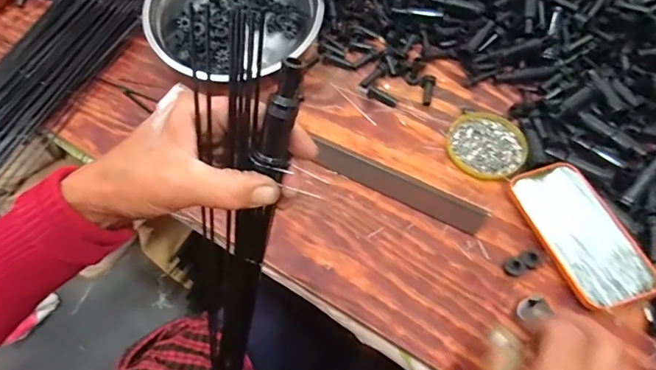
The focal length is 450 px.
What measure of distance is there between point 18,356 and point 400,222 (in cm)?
110.4

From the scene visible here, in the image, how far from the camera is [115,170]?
255 millimetres

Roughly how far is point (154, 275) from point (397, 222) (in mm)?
937

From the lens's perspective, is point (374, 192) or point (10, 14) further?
point (10, 14)

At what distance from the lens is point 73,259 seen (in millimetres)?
287

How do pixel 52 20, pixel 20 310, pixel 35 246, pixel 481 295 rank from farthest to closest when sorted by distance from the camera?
pixel 52 20, pixel 481 295, pixel 20 310, pixel 35 246

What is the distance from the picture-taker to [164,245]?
120.3 centimetres

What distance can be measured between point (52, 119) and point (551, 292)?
589 mm

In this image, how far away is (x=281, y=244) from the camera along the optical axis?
47.2 centimetres

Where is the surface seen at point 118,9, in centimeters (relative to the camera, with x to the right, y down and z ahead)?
(-29.0, -24.2, 58.6)

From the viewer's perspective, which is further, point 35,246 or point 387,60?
point 387,60

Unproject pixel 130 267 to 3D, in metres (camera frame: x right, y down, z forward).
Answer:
(-0.558, 0.232, 1.232)

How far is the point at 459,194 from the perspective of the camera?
509mm

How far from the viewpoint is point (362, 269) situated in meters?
0.461

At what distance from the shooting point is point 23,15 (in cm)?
61.9

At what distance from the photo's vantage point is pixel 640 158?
510 millimetres

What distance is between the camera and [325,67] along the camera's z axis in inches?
23.45

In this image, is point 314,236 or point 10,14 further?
point 10,14

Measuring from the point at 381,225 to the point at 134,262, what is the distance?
0.978m

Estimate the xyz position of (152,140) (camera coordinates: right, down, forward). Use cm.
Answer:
(-10.5, -2.7, 25.8)

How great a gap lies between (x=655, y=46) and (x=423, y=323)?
44.7 cm

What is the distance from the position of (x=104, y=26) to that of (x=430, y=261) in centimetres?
50.9

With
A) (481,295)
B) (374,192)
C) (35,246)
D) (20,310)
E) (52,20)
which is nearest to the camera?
(35,246)
